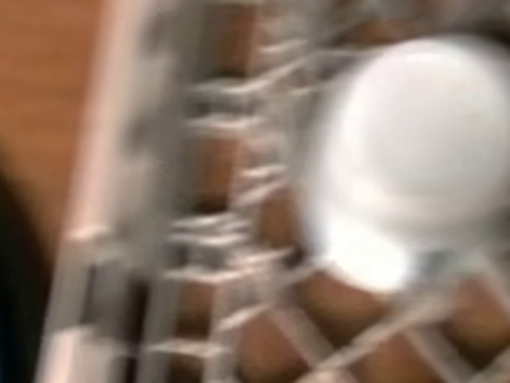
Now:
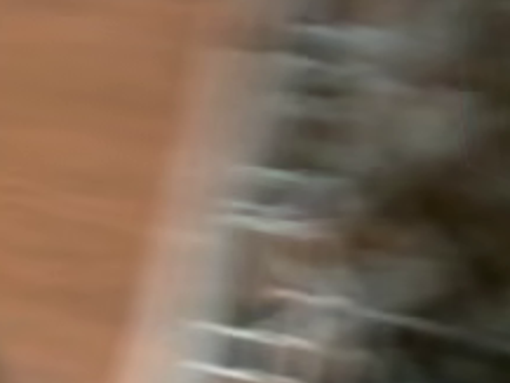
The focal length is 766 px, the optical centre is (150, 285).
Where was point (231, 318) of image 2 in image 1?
[213, 82]
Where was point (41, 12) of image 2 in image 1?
out of view
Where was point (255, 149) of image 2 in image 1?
out of view
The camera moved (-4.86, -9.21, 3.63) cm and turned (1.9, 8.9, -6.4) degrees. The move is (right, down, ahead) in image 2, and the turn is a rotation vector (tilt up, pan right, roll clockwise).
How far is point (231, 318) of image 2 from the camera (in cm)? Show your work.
Match in image 1: (213, 82)
Lens distortion: small
Corrected for the turn = (213, 82) rotated by (-1.9, -8.9, 6.4) degrees = (115, 111)
Disparity in y = 111 - 318 = -207 px
Pixels from centre = 111 - 285 = -174 px
Depth = (focal length * move down - pixels from centre * move ahead) / disparity = (766 * (-9.21) - (-174) * 3.63) / (-207) = (-7054.86 - (-631.62)) / (-207) = -6423.24 / (-207) = 31.0 cm
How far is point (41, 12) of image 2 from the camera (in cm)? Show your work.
Match in image 1: out of view, so can't triangulate
Depth ≈ 34.7 cm
